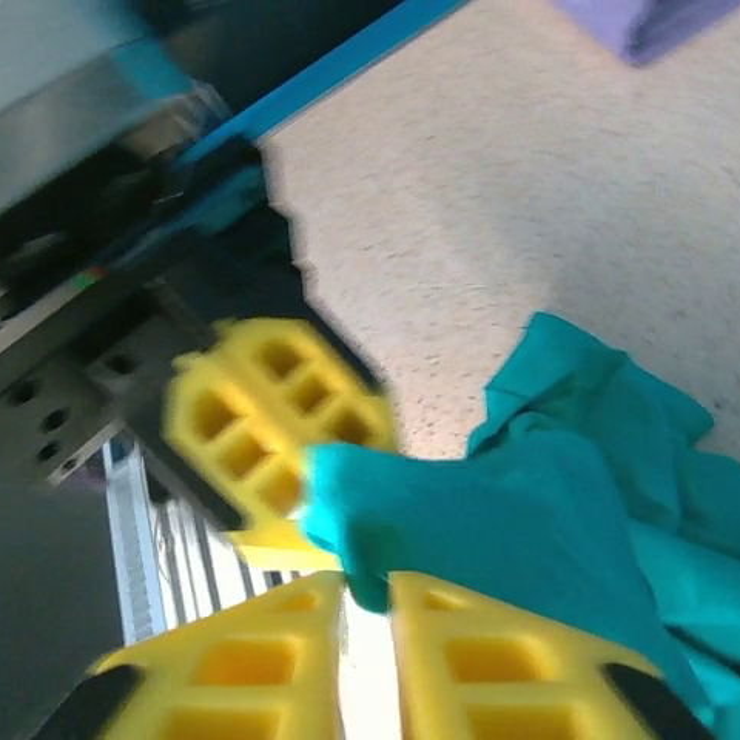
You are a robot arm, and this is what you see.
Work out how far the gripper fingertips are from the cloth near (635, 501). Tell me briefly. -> Close to 23.5 cm.
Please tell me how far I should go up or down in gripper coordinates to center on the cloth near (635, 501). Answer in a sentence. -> Move 10.8 cm down.
